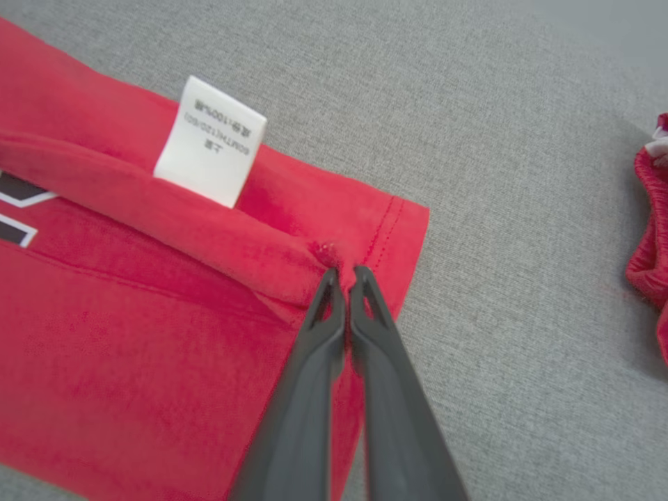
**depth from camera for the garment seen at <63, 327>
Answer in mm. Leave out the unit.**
125

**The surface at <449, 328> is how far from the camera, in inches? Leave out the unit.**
6.0

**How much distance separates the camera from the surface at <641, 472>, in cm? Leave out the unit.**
15.0

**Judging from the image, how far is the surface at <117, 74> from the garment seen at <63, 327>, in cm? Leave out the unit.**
11.9

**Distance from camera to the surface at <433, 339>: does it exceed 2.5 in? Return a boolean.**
True

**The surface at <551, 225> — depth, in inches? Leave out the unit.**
7.2

